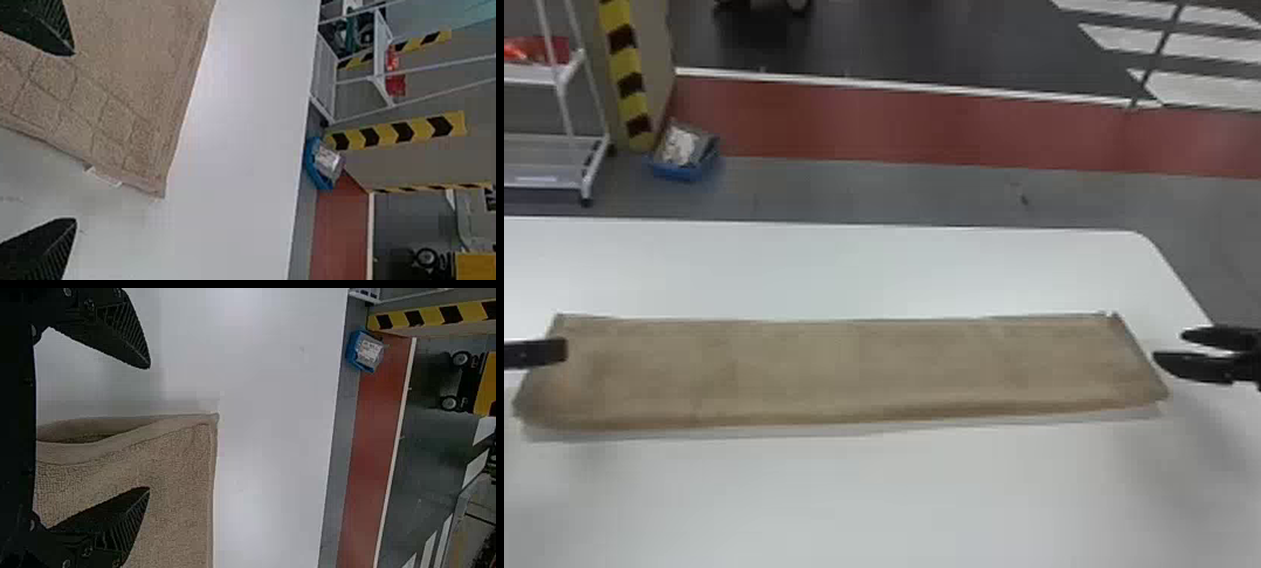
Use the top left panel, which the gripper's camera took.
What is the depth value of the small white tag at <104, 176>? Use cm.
26.0 centimeters or so.
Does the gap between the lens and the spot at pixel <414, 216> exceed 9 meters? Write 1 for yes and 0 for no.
0
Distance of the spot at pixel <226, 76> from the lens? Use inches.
The camera is 15.7 inches from the spot at pixel <226, 76>.
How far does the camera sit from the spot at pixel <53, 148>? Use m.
Somewhere near 0.233 meters.
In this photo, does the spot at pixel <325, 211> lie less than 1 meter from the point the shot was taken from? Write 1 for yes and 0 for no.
0
